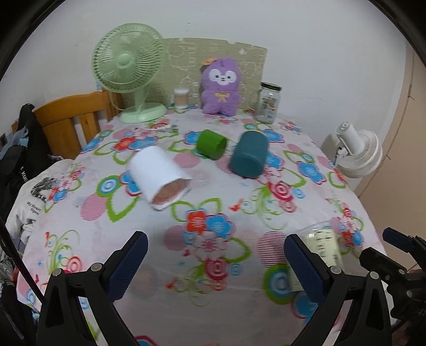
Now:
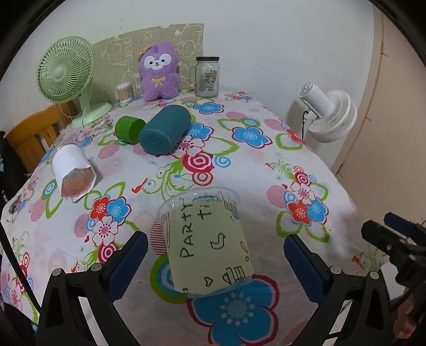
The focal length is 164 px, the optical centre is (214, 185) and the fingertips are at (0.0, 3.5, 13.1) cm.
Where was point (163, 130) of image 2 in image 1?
[258, 156]
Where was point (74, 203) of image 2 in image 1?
[157, 211]
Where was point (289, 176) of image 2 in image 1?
[340, 211]
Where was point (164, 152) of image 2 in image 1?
[252, 176]
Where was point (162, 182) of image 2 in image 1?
[258, 205]
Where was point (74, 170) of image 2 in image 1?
[177, 180]
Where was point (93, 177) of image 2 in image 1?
[184, 188]
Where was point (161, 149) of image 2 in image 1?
[251, 173]
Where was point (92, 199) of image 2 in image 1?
[183, 210]
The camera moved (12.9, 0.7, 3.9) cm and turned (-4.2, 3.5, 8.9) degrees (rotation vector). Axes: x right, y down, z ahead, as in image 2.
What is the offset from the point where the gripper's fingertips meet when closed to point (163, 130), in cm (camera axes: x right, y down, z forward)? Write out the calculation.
In image 1: (258, 156)
Lens distortion: too large to triangulate
Depth ≈ 23.2 cm
Right of the camera ≈ -7.8 cm
Down from the camera ≈ -8.6 cm
Offset = (right, down, depth) − fingertips = (-7.8, -8.6, 23.2) − (0.0, 3.5, 13.1) = (-7.8, -12.1, 10.1) cm
If I closed now, would that point be between the fingertips? no
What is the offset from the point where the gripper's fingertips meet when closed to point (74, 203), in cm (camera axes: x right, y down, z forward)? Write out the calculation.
In image 1: (157, 211)
Lens distortion: too large to triangulate
Depth ≈ 18.8 cm
Right of the camera ≈ -22.2 cm
Down from the camera ≈ 2.8 cm
Offset = (right, down, depth) − fingertips = (-22.2, 2.8, 18.8) − (0.0, 3.5, 13.1) = (-22.2, -0.7, 5.7) cm
If I closed now, would that point be between the fingertips? no
